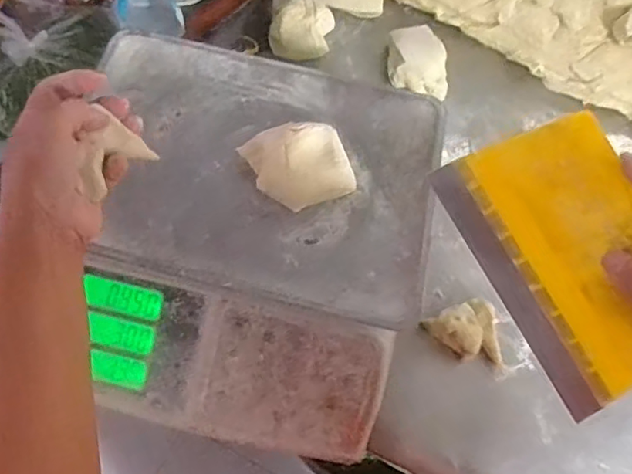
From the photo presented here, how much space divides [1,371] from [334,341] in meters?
0.269

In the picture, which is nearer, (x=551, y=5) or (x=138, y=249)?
(x=138, y=249)

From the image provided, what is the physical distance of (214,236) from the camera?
0.491 m

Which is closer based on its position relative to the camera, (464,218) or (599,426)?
(464,218)

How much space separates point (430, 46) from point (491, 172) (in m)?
0.335

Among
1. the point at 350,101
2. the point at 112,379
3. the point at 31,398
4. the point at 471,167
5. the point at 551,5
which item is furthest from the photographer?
the point at 551,5

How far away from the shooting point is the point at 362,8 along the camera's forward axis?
0.731 metres

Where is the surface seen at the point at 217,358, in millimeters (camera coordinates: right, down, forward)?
(-86, 106, 491)

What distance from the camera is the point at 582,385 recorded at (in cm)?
40.9

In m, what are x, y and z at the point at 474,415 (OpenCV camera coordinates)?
(0.151, 0.171, 0.568)

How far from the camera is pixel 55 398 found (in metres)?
0.308

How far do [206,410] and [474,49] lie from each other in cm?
53.4

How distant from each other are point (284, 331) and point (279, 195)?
11.6cm

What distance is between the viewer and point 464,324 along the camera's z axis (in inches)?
22.30

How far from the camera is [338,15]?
2.430ft

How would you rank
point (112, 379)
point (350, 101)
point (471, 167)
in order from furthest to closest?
point (350, 101), point (112, 379), point (471, 167)

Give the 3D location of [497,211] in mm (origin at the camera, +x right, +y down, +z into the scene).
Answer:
(128, -19, 423)

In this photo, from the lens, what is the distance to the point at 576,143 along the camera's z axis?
1.210 feet

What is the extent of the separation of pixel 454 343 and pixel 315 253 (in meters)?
0.188

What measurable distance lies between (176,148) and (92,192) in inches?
6.16

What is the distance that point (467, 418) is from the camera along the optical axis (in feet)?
1.863

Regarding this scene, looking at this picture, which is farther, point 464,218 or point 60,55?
point 60,55

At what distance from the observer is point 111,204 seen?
18.86 inches
